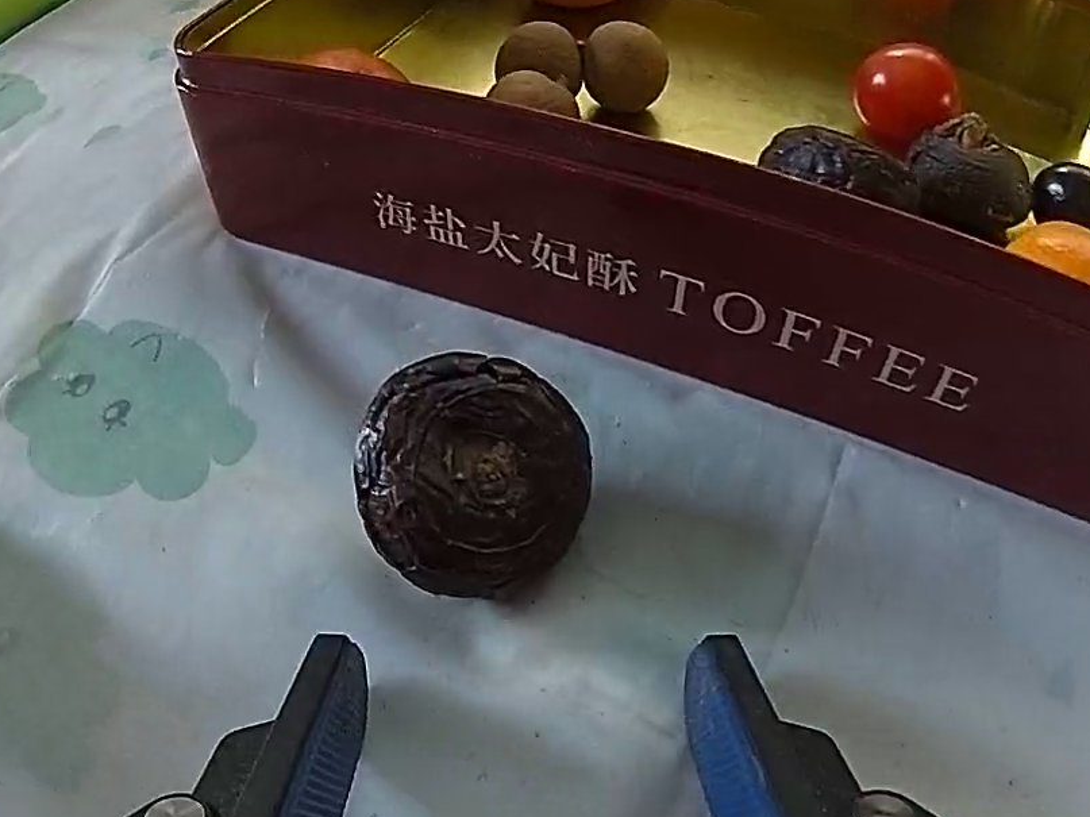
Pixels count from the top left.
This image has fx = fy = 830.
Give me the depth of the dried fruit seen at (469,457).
The dried fruit seen at (469,457) has a depth from the camera of 12.5 cm.
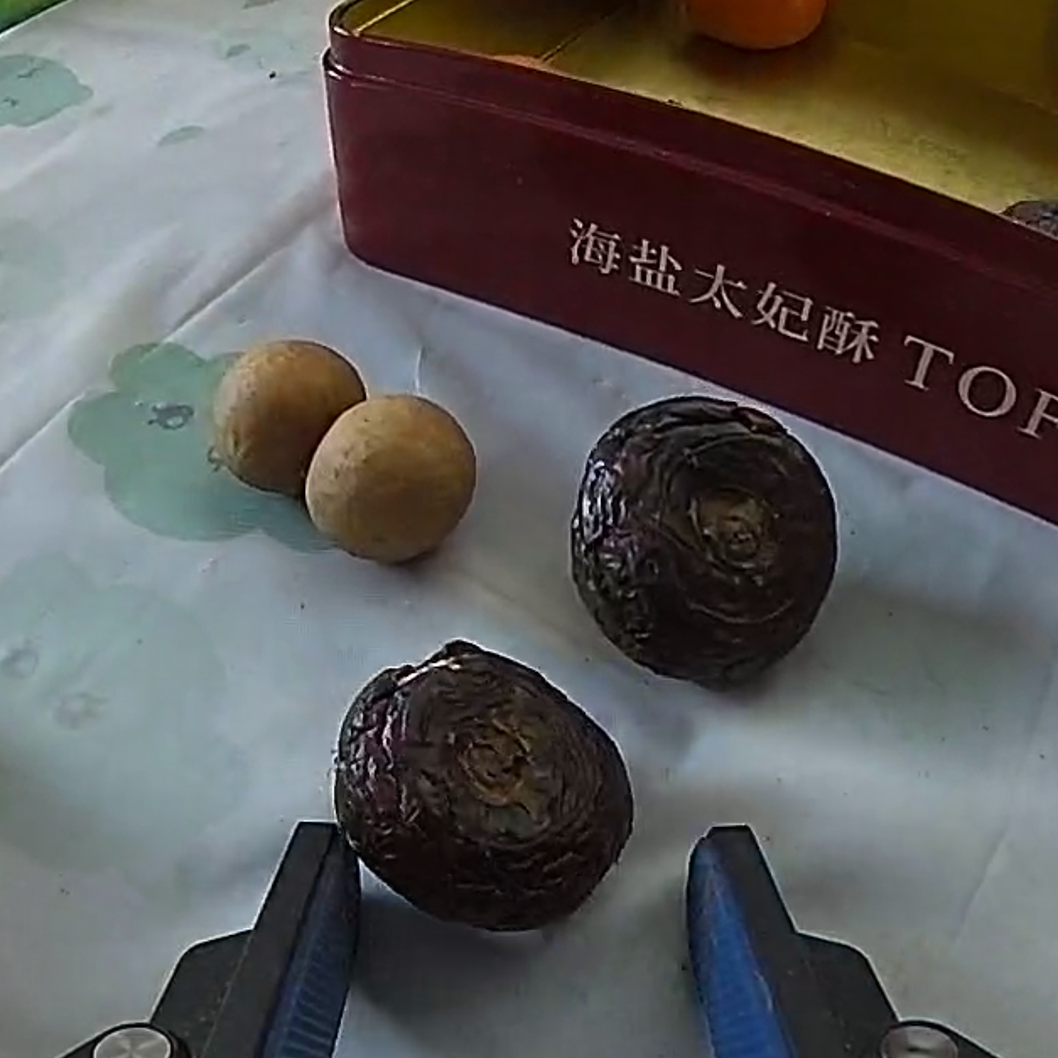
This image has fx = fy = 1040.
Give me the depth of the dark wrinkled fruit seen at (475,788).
The dark wrinkled fruit seen at (475,788) has a depth from the camera of 11.2 cm.
